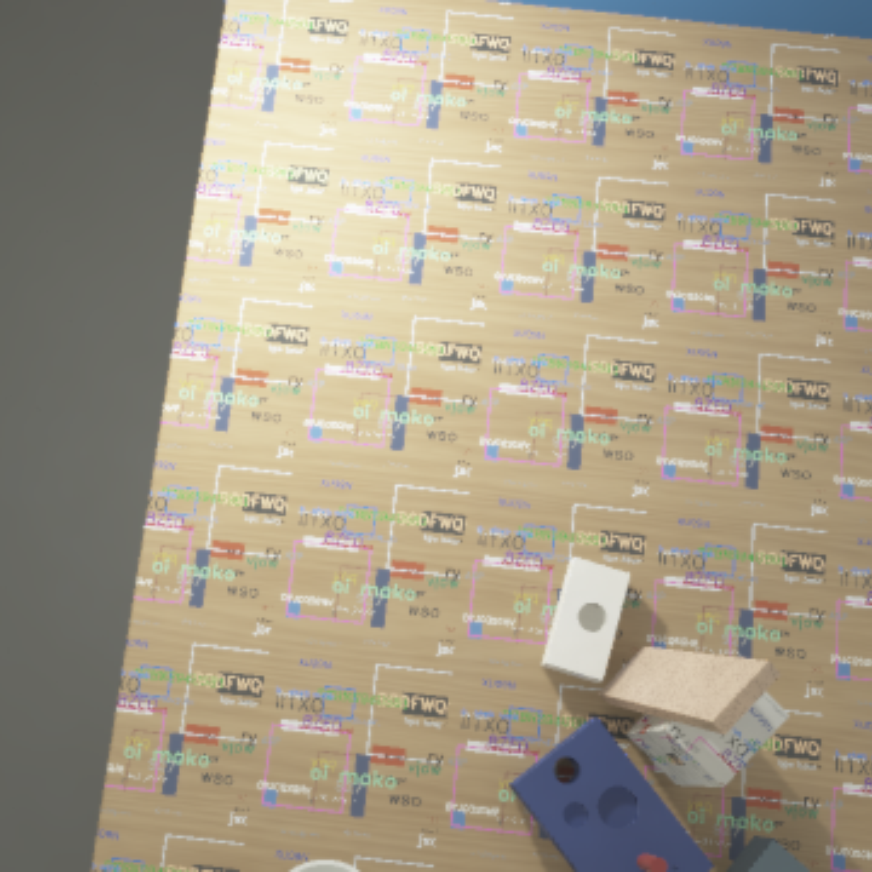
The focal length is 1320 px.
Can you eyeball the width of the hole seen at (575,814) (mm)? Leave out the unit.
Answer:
19
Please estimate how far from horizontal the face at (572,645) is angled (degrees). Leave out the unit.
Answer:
0
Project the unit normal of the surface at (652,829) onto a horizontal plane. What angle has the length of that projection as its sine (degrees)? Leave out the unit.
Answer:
0
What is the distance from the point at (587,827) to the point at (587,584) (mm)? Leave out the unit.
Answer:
190
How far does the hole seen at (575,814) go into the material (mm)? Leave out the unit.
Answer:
5
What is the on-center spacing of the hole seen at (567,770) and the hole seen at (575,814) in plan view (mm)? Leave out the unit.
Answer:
34
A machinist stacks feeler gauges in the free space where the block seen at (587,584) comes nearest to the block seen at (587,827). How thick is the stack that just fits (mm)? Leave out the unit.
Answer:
29
